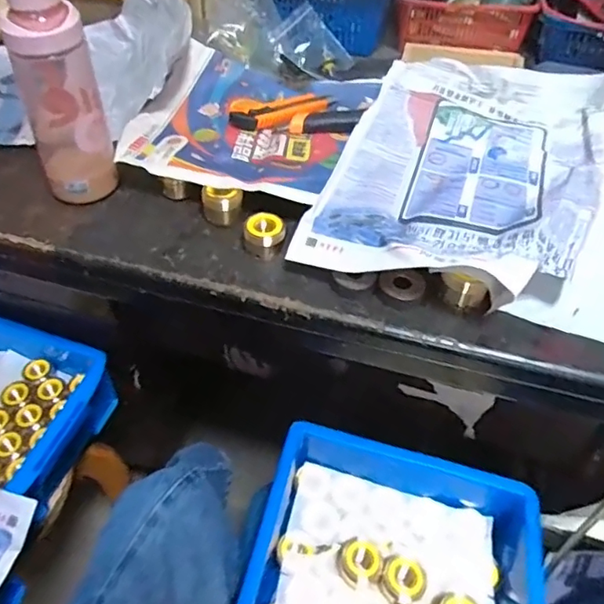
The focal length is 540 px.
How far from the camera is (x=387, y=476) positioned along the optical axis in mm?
637

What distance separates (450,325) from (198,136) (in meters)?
0.352

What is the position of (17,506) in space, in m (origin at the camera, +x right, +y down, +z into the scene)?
(-0.286, 0.204, 0.536)

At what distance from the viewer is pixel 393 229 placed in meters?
0.490

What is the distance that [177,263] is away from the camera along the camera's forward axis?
0.504 meters

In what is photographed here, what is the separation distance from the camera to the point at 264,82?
0.720 meters

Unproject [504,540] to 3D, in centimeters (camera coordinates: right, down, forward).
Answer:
(21.0, 24.8, 60.7)

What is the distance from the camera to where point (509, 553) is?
1.968ft

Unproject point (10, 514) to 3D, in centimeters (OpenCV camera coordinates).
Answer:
(-29.3, 21.3, 53.5)

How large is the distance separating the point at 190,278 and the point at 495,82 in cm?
45.5

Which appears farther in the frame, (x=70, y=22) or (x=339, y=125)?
(x=339, y=125)

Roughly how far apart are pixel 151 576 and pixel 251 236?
0.976ft

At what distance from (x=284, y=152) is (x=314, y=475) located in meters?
0.373

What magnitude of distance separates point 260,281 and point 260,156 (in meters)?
0.173

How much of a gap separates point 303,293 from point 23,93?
33.7 cm

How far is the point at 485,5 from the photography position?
0.774 metres

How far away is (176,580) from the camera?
1.449ft

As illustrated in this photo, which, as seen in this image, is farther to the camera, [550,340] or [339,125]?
[339,125]

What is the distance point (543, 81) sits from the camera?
2.159ft

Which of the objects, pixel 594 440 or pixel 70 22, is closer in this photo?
pixel 70 22

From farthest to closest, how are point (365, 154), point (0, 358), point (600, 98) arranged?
point (0, 358) > point (600, 98) > point (365, 154)

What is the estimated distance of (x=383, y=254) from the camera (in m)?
0.471

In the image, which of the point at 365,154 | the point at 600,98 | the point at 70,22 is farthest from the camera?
the point at 600,98
